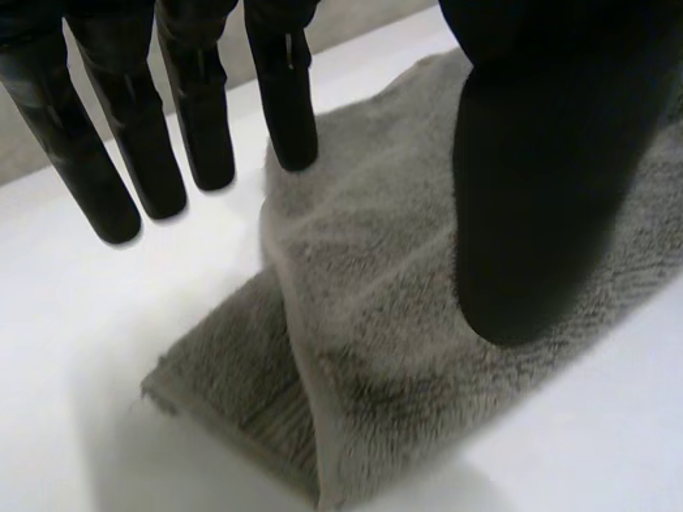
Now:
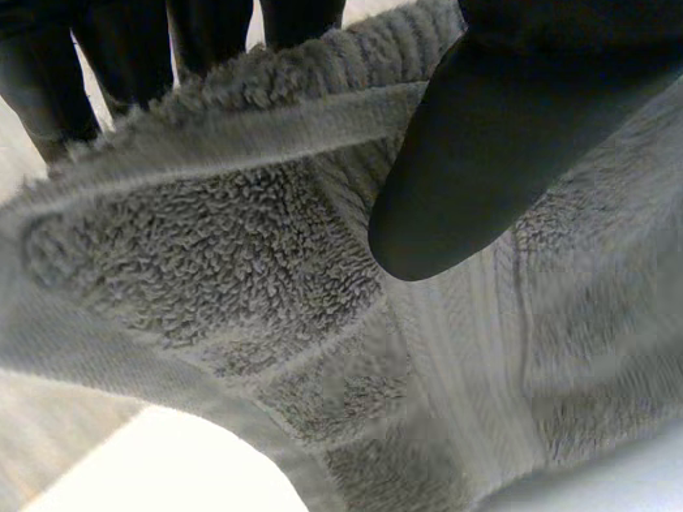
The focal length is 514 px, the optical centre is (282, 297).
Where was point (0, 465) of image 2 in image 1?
out of view
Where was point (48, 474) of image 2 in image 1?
out of view
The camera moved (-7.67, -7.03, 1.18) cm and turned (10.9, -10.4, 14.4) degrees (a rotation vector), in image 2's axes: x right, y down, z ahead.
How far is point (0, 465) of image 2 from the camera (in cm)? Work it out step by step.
Same point in image 1: out of view, so can't triangulate
Depth by eye ≈ 60.6 cm
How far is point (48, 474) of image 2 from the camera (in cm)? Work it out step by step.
Same point in image 1: out of view, so can't triangulate
Depth by eye ≈ 62.5 cm
